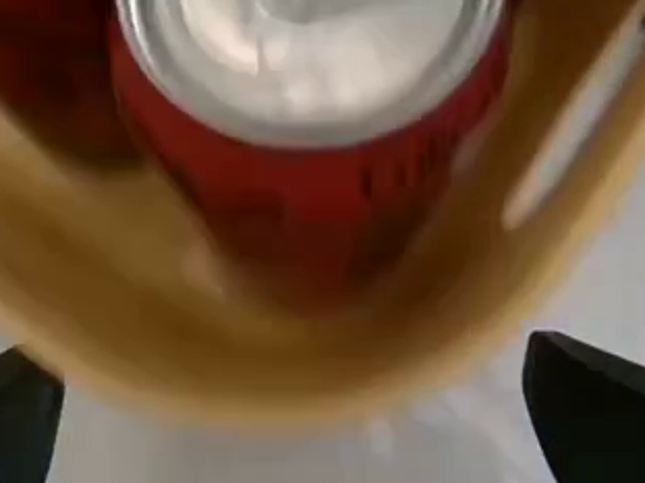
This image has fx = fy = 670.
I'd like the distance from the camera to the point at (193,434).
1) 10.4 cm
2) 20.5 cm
2) 20.5 cm
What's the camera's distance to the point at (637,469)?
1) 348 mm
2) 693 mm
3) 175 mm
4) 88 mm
4) 88 mm
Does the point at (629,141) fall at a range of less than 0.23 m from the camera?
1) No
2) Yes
2) Yes
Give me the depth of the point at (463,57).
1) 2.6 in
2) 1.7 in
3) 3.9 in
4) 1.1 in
3) 3.9 in
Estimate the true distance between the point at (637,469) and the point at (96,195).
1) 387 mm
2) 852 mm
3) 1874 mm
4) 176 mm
4) 176 mm
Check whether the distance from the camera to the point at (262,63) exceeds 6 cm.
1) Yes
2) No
1) Yes
